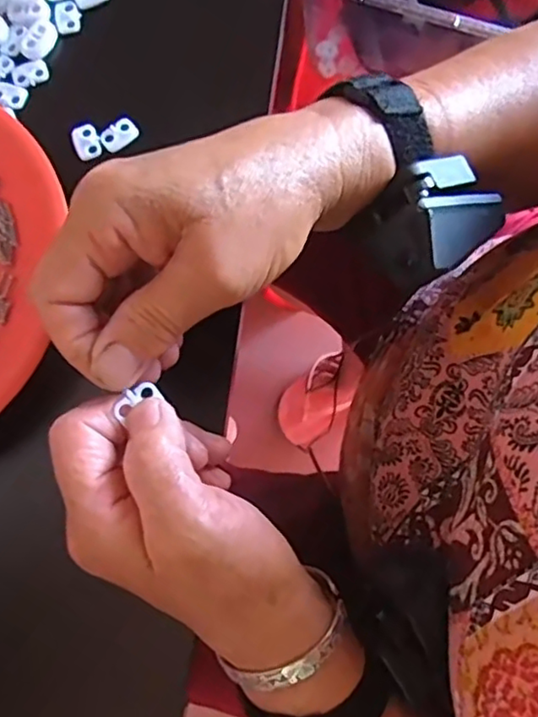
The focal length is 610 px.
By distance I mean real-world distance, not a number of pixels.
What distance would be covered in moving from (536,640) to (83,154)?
0.293 metres

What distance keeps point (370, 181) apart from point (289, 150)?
0.128 ft

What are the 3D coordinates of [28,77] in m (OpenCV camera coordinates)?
(-0.128, -0.149, 0.325)

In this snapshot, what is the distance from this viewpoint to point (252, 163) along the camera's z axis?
21.5 cm

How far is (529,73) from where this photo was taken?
27.4 cm

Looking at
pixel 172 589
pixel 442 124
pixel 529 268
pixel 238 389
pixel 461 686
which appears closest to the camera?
pixel 172 589

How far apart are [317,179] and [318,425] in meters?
0.803

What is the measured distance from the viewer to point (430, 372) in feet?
1.015

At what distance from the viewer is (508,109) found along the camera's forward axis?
0.270 metres

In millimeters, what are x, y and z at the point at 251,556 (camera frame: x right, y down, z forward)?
(-6, 67, 204)

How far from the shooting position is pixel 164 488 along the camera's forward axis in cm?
19.9

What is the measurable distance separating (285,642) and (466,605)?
7.2cm

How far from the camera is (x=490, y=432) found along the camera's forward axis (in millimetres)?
250

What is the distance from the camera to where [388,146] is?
0.795 ft

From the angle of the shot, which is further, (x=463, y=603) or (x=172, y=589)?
(x=463, y=603)

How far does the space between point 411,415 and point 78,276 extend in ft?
0.588

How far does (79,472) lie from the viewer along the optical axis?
0.212 m

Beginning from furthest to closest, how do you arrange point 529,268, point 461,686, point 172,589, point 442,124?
1. point 529,268
2. point 442,124
3. point 461,686
4. point 172,589

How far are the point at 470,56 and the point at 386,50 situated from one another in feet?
1.266

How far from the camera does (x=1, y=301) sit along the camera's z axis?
0.299 m

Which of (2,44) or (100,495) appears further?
(2,44)

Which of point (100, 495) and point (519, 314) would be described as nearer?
point (100, 495)

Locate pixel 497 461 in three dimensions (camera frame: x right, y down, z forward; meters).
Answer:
(0.089, 0.040, 0.239)
